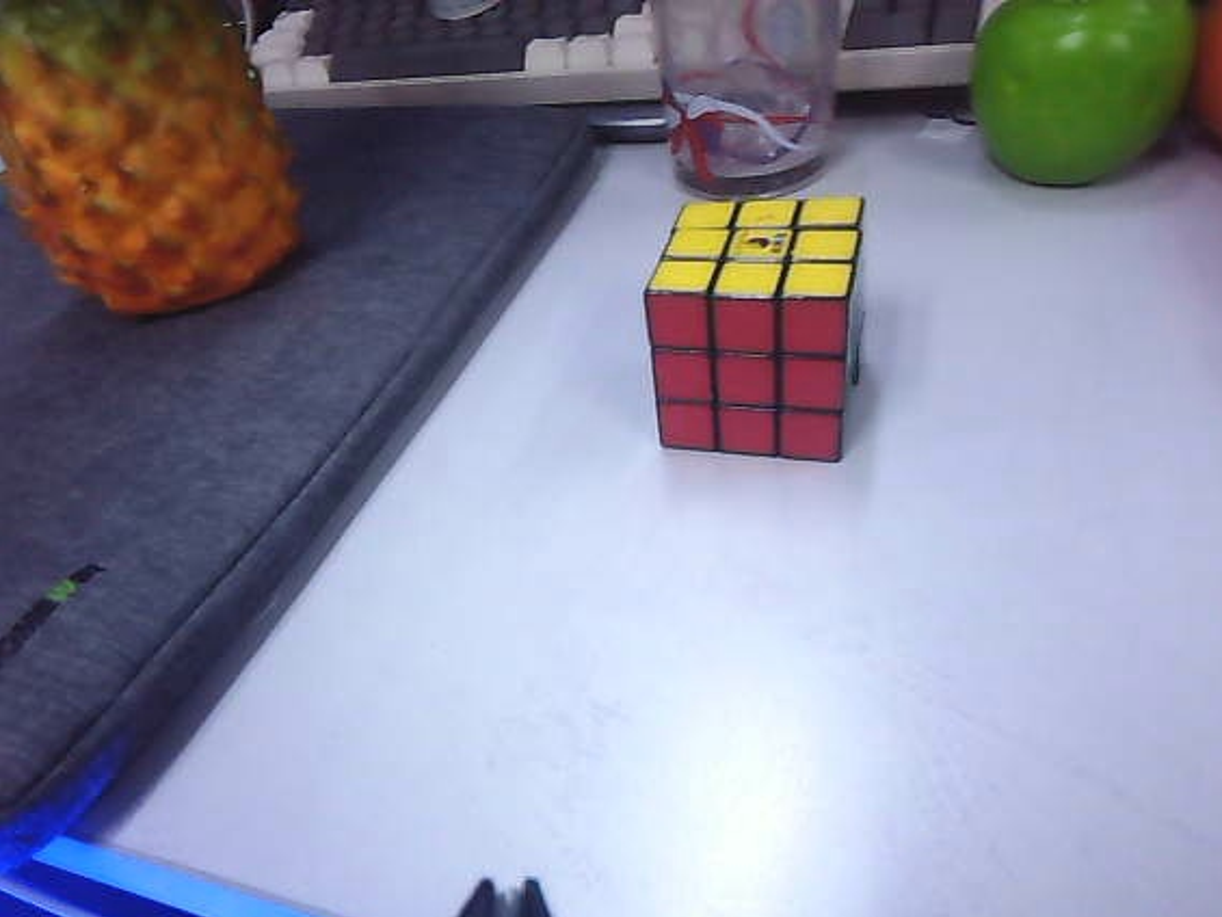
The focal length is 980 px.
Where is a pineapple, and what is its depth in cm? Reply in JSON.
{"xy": [122, 113], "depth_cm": 33.3}
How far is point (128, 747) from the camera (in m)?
0.244
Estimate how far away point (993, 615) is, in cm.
25.1
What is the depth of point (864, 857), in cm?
20.9
